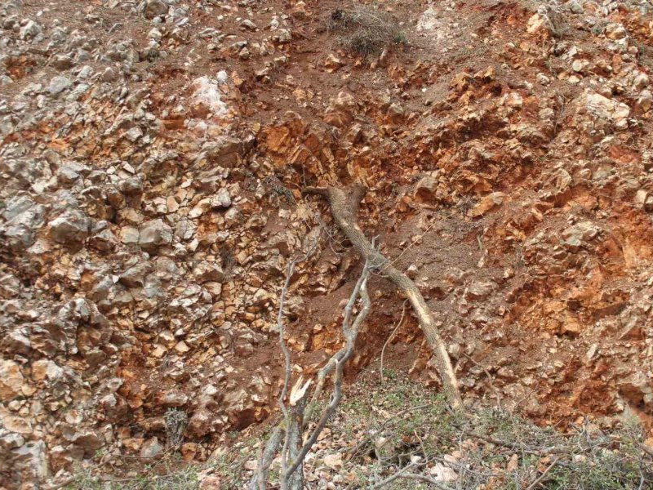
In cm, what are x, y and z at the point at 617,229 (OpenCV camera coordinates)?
(286, -16, 452)

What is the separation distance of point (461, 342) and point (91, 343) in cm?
340

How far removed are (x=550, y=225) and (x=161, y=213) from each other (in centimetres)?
406

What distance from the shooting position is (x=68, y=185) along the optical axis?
187 inches

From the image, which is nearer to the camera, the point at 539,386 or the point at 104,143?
the point at 539,386

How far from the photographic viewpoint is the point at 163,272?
4.64m

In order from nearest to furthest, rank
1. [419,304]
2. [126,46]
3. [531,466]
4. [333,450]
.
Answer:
[531,466], [333,450], [419,304], [126,46]

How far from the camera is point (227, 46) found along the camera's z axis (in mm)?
6221

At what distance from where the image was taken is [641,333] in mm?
4034

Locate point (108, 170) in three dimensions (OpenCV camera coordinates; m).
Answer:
(-2.31, -0.79, 4.96)

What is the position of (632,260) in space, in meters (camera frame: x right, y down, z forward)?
(2.92, 0.14, 4.39)

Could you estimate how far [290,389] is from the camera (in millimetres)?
4526

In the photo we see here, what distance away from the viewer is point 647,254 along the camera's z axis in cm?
438

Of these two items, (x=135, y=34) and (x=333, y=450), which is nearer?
(x=333, y=450)

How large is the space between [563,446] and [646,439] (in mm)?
945

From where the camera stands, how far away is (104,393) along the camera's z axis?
3.99 metres

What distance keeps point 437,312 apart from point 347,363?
1067 millimetres

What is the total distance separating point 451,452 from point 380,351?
1.28 m

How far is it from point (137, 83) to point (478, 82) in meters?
4.23

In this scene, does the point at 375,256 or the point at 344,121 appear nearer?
the point at 375,256

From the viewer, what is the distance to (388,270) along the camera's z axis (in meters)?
5.01

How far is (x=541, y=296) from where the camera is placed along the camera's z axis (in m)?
4.51

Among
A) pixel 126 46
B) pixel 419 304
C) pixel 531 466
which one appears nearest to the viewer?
pixel 531 466
